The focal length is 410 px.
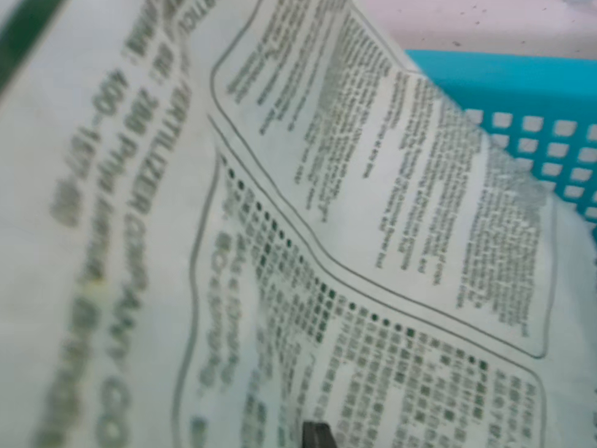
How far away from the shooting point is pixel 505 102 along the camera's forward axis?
0.522 feet

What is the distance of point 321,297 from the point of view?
113 millimetres

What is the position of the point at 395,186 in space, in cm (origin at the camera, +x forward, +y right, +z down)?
(13.3, 3.1, -1.1)

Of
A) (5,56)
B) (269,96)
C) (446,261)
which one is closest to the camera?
(5,56)

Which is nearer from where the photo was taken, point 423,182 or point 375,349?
point 375,349

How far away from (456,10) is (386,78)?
0.169m

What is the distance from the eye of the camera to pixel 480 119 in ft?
0.563

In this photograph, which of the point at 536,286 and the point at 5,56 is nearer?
the point at 5,56

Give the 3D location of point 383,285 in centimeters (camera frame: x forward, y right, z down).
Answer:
(12.2, 2.5, 1.6)

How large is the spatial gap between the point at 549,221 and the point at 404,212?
6.1cm

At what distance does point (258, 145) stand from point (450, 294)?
72mm

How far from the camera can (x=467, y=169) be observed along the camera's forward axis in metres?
0.146

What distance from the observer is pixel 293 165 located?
0.116 m

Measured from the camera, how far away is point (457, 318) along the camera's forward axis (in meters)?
0.126

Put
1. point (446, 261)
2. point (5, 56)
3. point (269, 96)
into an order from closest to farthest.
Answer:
1. point (5, 56)
2. point (269, 96)
3. point (446, 261)

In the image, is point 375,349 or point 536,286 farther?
point 536,286

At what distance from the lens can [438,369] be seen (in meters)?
0.118

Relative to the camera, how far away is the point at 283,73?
113 mm

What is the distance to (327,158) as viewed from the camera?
124 mm

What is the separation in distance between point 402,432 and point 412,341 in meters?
0.022

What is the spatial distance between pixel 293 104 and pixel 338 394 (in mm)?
74

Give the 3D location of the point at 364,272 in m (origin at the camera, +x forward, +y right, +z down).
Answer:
(0.122, 0.019, 0.013)

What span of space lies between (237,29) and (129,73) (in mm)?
42
